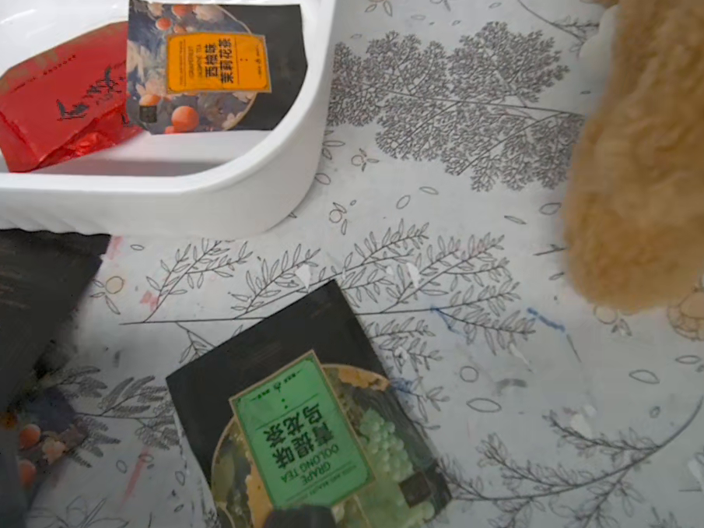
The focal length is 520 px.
- How wide is the green-label tea bag at <302, 434> from the gripper's point of view? [meters] A rough figure will do.
- 0.04 meters.
- Along the viewing direction, how far away is the crumpled red tea bag at <61, 109>? [meters] A rough figure will do.
- 0.25 meters.
- what's the real distance the dark orange-label tea bag at <218, 65> to the green-label tea bag at <302, 434>
[meters] A rough figure will do.
- 0.16 meters.
